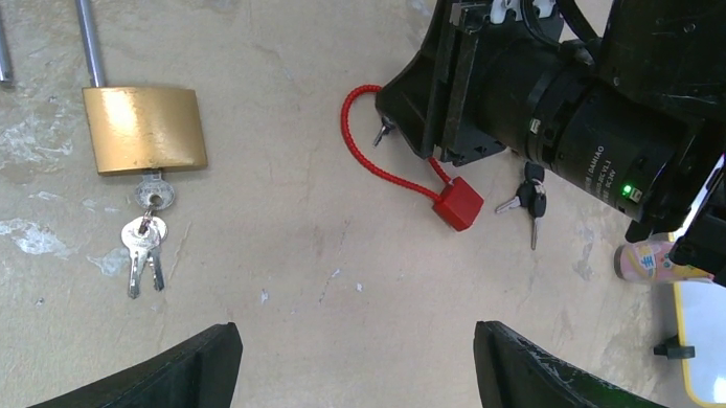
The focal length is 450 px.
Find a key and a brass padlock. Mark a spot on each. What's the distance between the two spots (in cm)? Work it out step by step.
Key: pixel (537, 206), depth ≈ 42.1 cm
Brass padlock: pixel (145, 128), depth ≈ 24.3 cm
Gap across the image ≈ 27.5 cm
Depth gap = 42.1 - 24.3 = 17.8 cm
Distance = sqrt(gap across the image^2 + depth gap^2) = sqrt(27.5^2 + 17.8^2) = 32.8 cm
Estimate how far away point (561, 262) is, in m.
0.454
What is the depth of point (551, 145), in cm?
21.9
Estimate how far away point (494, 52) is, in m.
0.231
